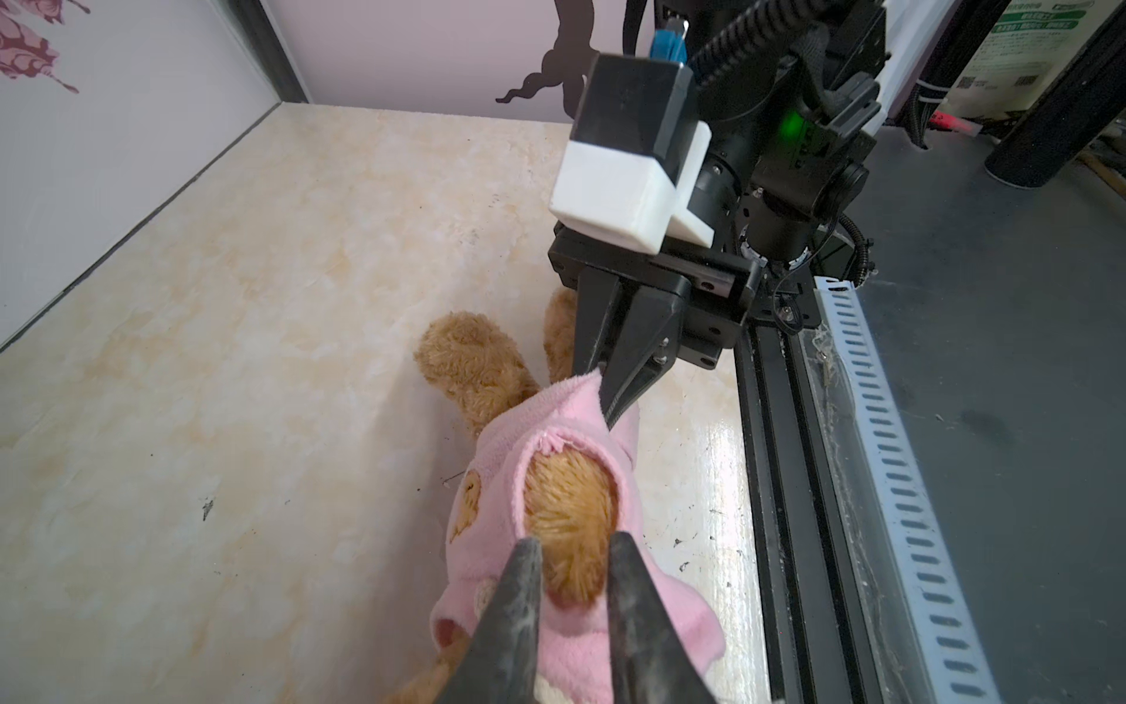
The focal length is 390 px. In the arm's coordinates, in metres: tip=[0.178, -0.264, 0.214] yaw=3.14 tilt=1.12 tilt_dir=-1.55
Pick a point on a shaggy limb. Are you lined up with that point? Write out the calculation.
Shaggy limb: pixel (470, 365)
Where the gripper would land if lowered straight down: (569, 578)
Error right in the image ~ -0.065 m
Error up in the image ~ 0.123 m
Image right, in the arm's axes = (cos(yaw), sin(yaw)) = (cos(3.14), sin(3.14)) = (-1.000, 0.002)
Image up, in the arm's axes = (-sin(yaw), cos(yaw)) = (-0.002, -1.000)
Move = error right * image right + error up * image up = -0.065 * (-1.000, 0.002) + 0.123 * (-0.002, -1.000) = (0.065, -0.123) m
New position = tip + move = (0.178, -0.264) + (0.065, -0.123) = (0.243, -0.387) m
Distance to move = sqrt(0.065**2 + (-0.123)**2) = 0.139 m
Lined up (within 0.02 m)? 0.139 >= 0.02, so no
